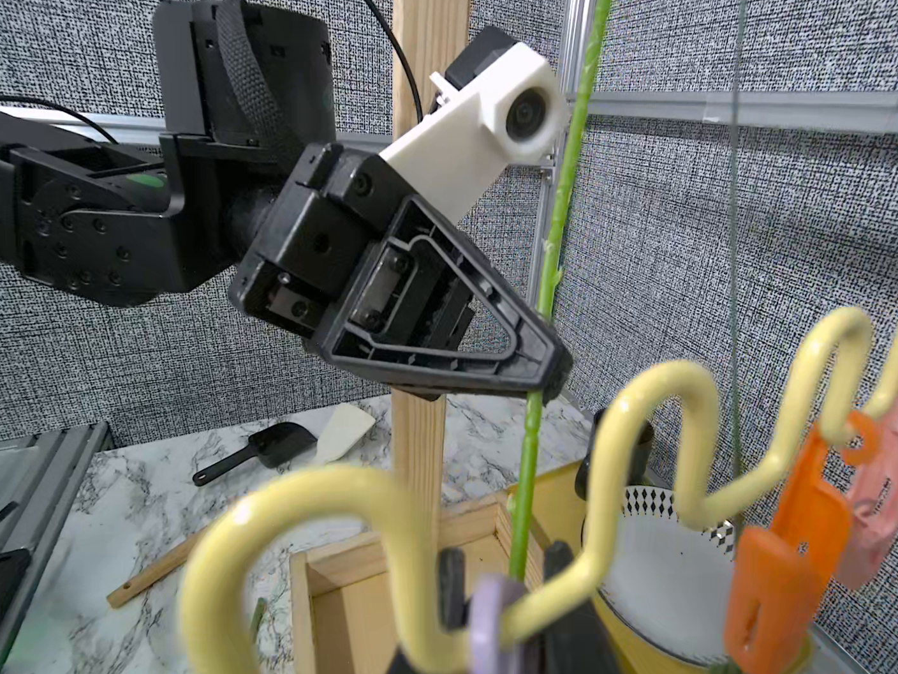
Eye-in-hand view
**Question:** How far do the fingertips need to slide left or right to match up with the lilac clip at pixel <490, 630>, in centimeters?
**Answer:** Left 0.2 centimetres.

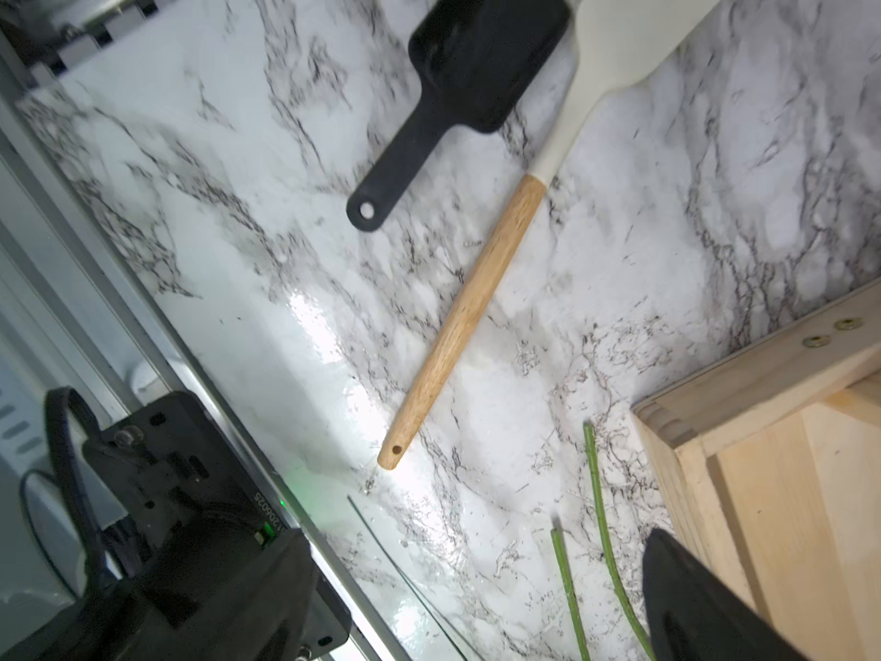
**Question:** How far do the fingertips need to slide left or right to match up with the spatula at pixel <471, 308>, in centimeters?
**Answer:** Right 0.2 centimetres.

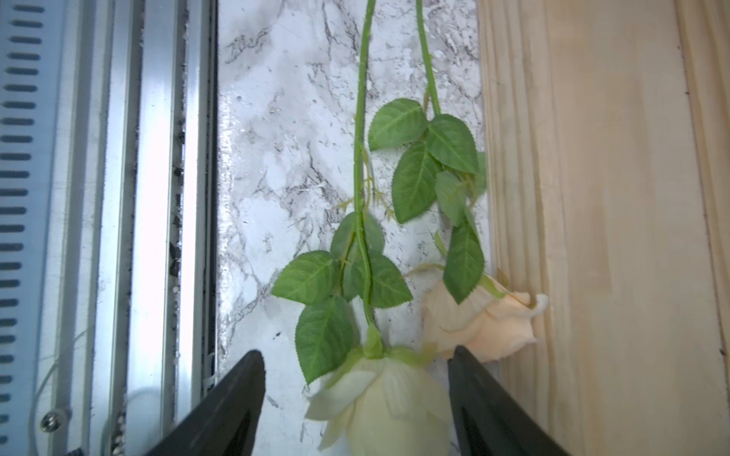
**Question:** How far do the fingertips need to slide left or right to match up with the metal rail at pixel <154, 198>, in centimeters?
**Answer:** Left 14.1 centimetres.

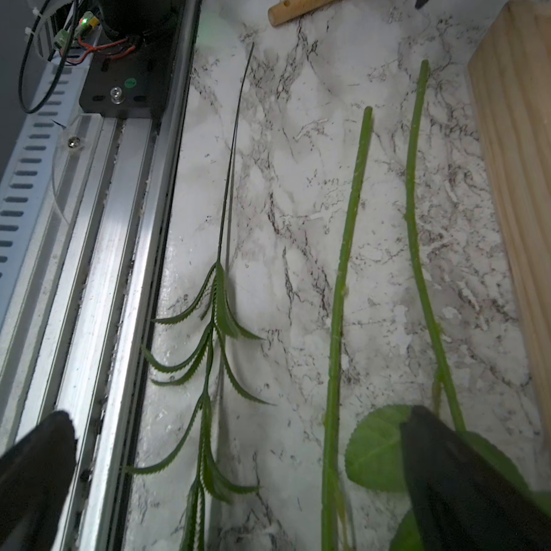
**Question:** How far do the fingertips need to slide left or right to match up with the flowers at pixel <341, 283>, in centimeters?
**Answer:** Right 6.3 centimetres.

